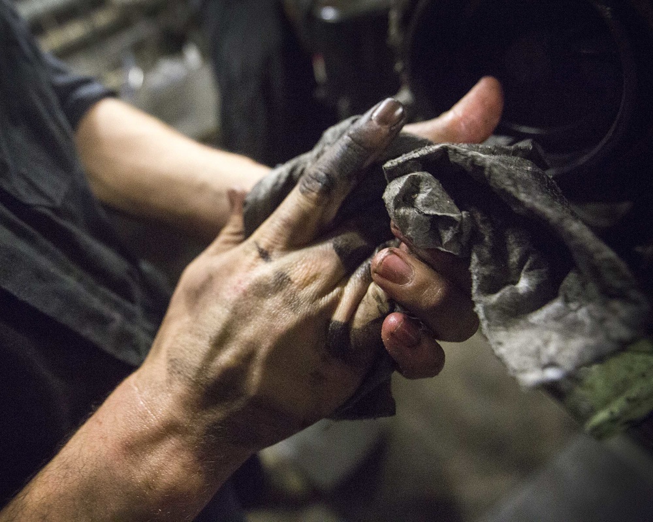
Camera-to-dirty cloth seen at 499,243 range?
roughly 11.8 inches
